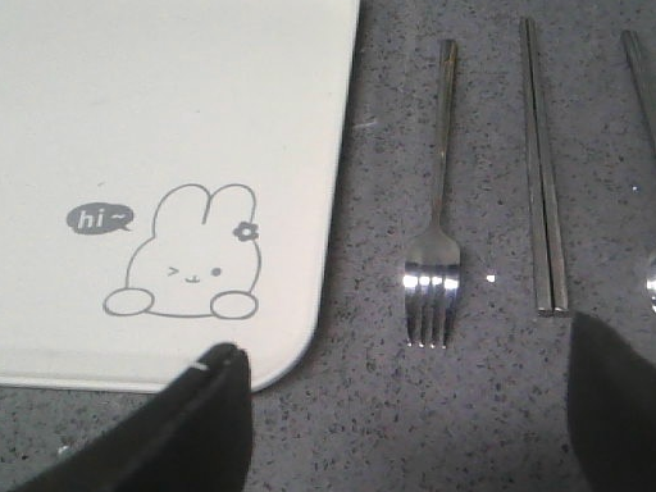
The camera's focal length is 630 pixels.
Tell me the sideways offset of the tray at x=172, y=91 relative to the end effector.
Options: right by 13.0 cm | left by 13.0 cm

left by 13.0 cm

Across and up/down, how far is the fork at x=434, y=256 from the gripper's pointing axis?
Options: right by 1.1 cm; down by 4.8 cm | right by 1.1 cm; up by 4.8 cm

right by 1.1 cm; down by 4.8 cm

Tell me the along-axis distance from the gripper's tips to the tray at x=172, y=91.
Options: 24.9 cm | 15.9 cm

24.9 cm

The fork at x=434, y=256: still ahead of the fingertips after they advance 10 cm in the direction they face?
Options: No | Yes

Yes

